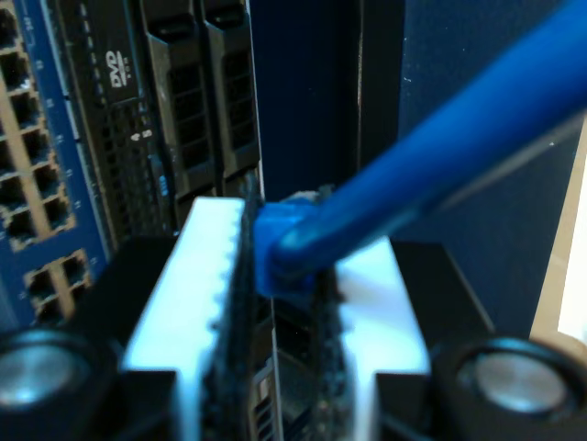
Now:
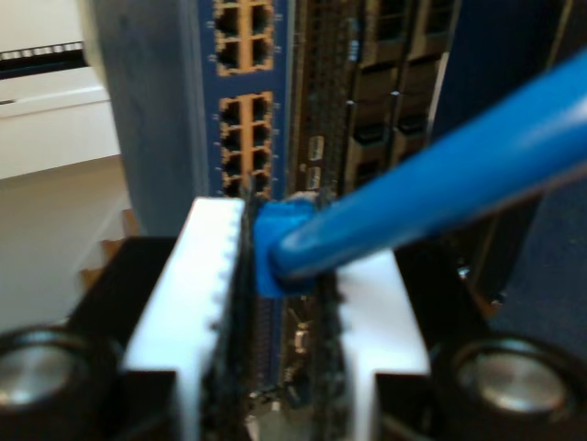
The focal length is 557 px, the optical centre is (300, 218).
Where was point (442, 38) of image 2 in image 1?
[251, 149]
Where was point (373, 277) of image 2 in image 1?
moved
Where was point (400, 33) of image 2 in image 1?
[208, 155]
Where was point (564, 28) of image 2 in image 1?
[363, 106]
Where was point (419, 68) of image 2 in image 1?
[238, 182]
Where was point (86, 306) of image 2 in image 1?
on the gripper
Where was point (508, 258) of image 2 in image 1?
hidden
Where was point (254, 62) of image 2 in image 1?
[54, 226]
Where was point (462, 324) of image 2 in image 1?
on the gripper
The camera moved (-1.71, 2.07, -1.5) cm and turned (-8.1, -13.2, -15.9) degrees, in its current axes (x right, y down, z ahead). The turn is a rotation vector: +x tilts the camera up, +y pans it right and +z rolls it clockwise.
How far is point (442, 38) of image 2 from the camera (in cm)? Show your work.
In image 1: (251, 149)
Lens distortion: small
With the camera's turn undone = (251, 149) rotated by (8.1, 13.2, 15.9) degrees = (412, 73)
Disparity in y = 73 − 38 = 35 px
Pixels from centre = 73 − 218 = -145 px
Depth = (focal length × move down − pixels from centre × move ahead) / disparity = (557 × 2.07 − (-145) × (-1.5)) / 35 = (1152.99 − 217.5) / 35 = 935.49 / 35 = 26.7 cm
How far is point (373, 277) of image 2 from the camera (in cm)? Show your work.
In image 1: it moved, so can't triangulate
Depth ≈ 8.6 cm
